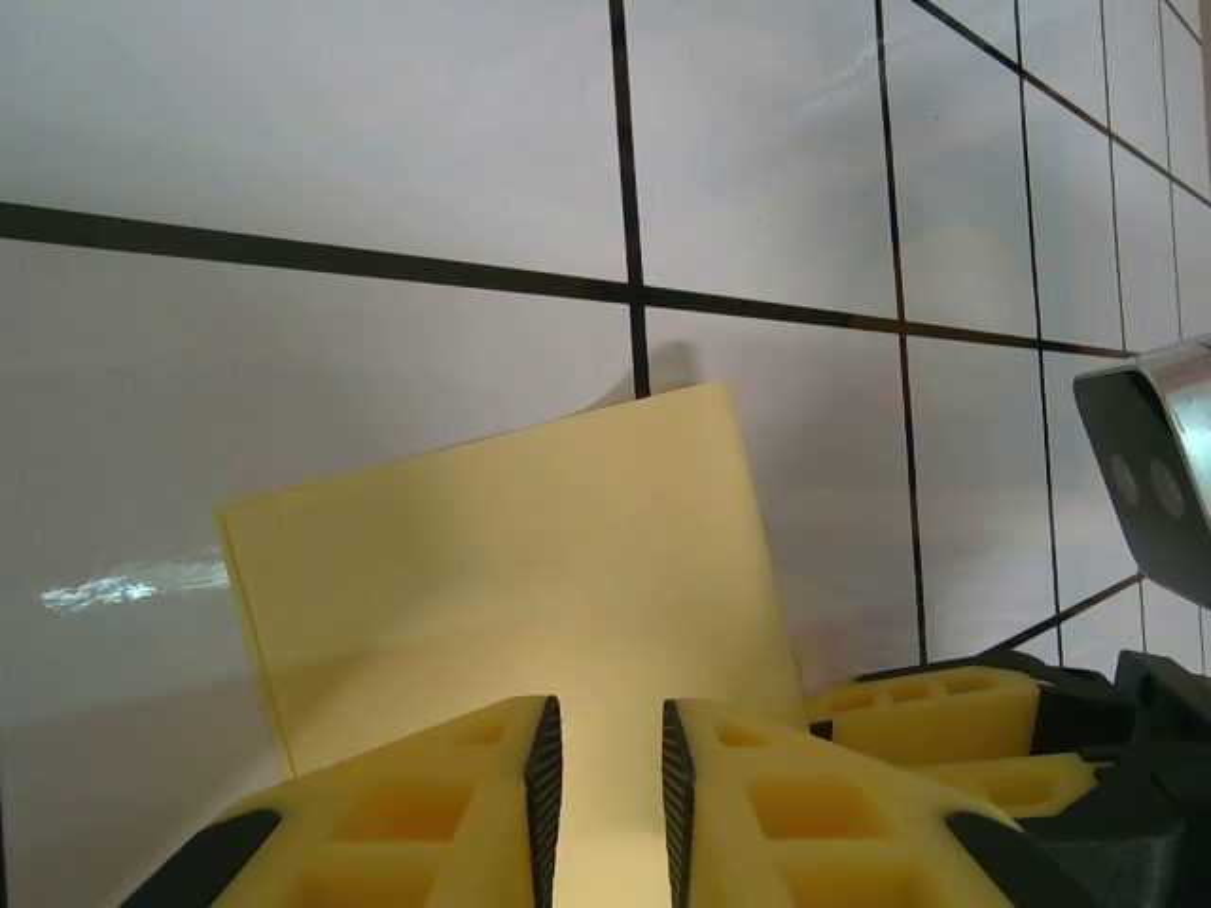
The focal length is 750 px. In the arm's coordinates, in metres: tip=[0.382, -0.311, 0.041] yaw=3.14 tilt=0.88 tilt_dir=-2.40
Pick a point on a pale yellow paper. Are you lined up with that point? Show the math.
Pale yellow paper: pixel (578, 558)
Going straight down, the gripper lands at: (481, 691)
Gap right in the picture ≈ 0.018 m
Gap up in the picture ≈ 0.020 m
Picture right, in the arm's axes = (cos(yaw), sin(yaw)) = (cos(3.14), sin(3.14)) = (-1.000, 0.002)
Picture up, in the arm's axes = (-sin(yaw), cos(yaw)) = (-0.002, -1.000)
Move = gap right · picture right + gap up · picture up = 0.018 · (-1.000, 0.002) + 0.020 · (-0.002, -1.000) = (-0.018, -0.020) m
New position = tip + move = (0.382, -0.311) + (-0.018, -0.020) = (0.364, -0.331) m
Length of the move = √((-0.018)² + (-0.020)²) = 0.027 m
Lined up (within 0.02 m)? 0.027 ≥ 0.02, so no
